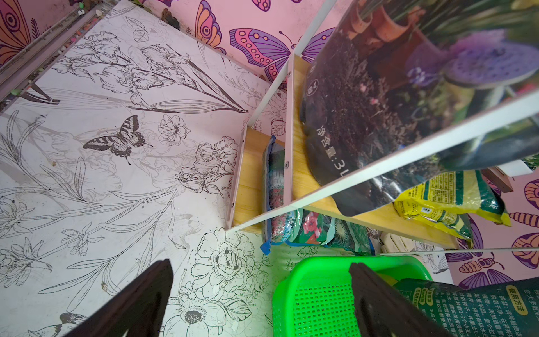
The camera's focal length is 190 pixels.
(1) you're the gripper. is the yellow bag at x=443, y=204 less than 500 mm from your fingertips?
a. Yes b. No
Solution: a
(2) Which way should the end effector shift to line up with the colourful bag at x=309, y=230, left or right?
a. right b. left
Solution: a
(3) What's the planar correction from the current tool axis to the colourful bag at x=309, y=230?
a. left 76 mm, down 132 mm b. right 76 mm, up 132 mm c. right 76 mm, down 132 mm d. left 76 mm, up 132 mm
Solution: c
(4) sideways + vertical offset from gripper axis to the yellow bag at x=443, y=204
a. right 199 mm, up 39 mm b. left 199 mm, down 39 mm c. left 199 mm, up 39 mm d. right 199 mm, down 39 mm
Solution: d
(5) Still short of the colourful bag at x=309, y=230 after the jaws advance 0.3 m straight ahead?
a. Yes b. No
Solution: b
